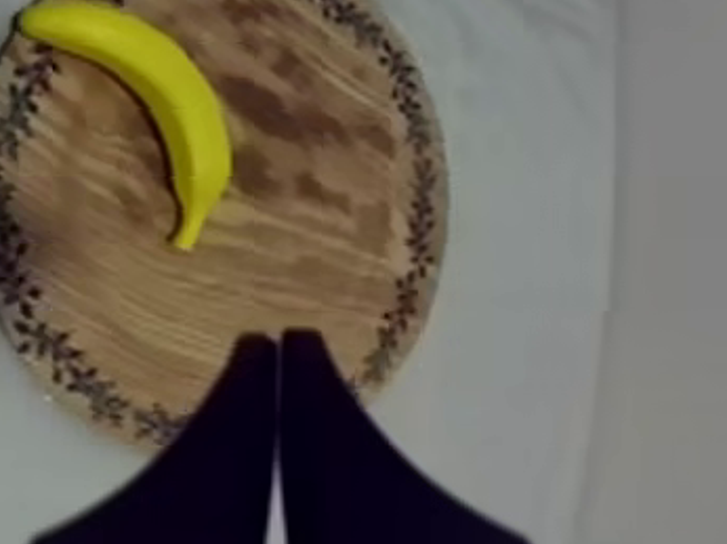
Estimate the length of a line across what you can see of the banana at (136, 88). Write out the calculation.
Real size ≈ 12.5 cm
Opposite edges: (74, 0), (217, 200)
Size in pixels = √((217 - 74)² + (200 - 0)²) = 246 px
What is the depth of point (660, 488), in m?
0.579
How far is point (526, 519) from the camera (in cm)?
58.5
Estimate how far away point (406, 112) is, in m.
0.518
